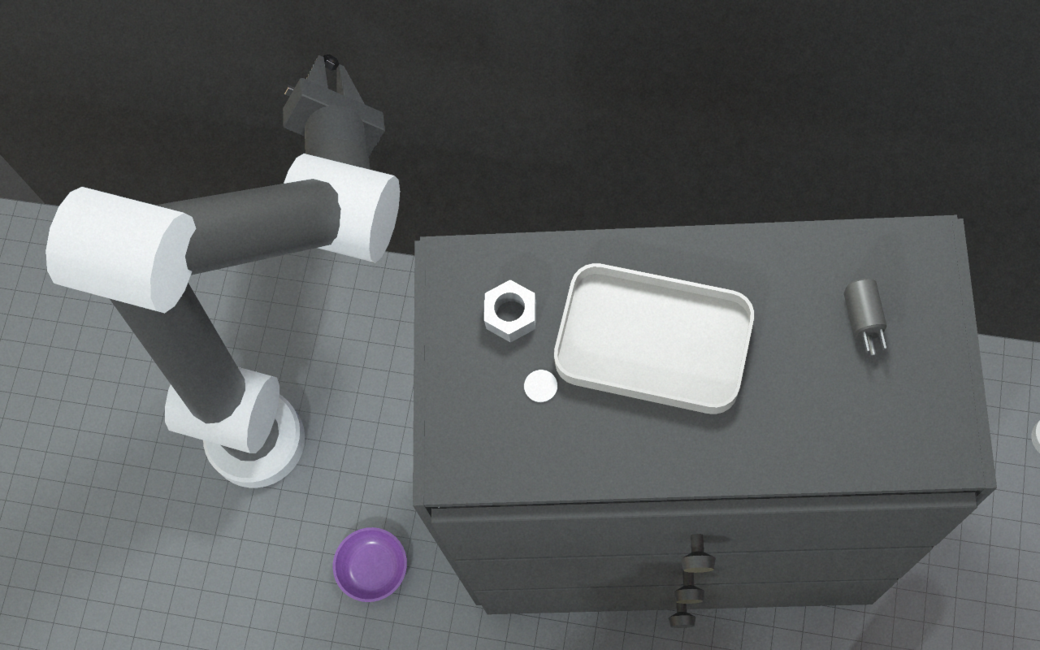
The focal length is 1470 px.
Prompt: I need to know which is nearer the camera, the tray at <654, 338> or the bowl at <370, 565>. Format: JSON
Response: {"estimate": "tray"}

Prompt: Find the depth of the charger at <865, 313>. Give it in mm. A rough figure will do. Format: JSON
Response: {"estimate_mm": 1097}

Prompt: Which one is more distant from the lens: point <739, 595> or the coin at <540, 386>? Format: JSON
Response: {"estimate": "point <739, 595>"}

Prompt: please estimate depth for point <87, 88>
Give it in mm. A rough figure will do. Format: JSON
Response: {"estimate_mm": 2020}

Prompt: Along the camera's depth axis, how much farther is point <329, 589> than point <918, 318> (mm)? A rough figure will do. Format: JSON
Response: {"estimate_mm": 474}

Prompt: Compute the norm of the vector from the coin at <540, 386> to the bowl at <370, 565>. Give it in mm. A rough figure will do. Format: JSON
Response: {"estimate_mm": 552}

